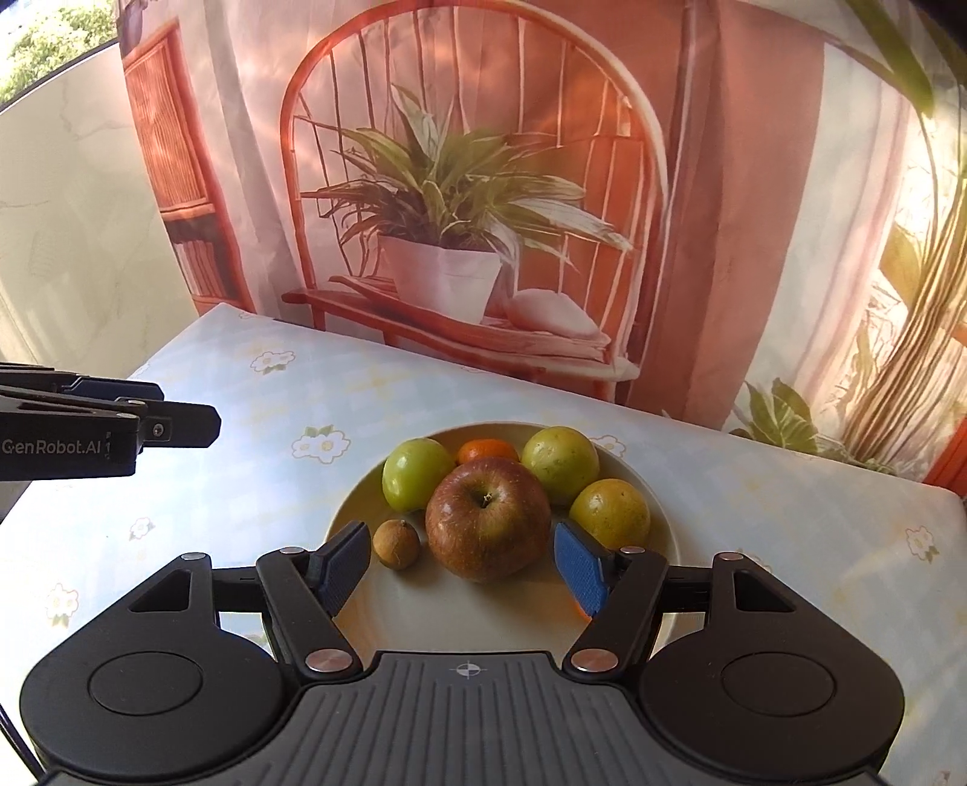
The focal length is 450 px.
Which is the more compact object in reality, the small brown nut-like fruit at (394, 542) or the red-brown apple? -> small brown nut-like fruit
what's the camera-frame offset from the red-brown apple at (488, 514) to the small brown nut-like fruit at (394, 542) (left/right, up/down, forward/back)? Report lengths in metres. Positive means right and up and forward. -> [-0.049, -0.021, 0.027]
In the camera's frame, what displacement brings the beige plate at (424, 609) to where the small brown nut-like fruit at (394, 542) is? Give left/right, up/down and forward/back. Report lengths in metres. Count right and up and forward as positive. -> [-0.016, 0.037, 0.006]
